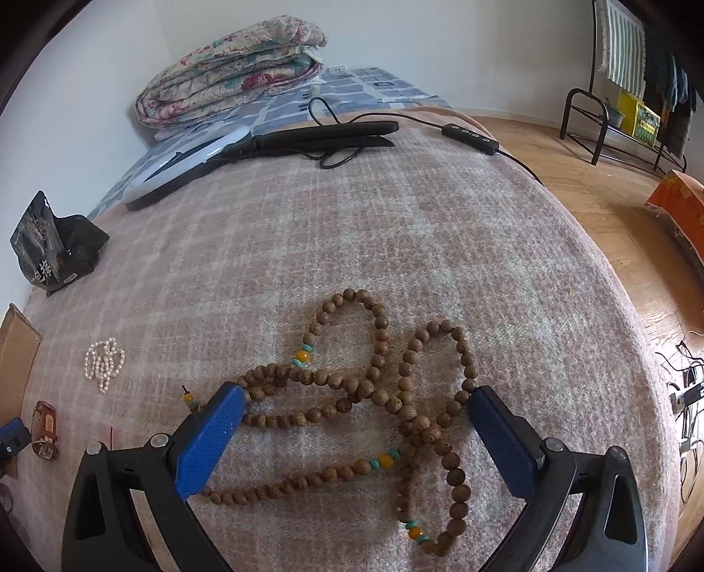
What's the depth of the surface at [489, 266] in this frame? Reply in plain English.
Maybe 143 mm.
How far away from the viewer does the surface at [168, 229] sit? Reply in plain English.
Around 229 mm.
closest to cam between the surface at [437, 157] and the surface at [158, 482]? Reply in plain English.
The surface at [158, 482] sits closer.
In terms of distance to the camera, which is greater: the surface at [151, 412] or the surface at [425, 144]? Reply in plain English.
The surface at [425, 144] is further.
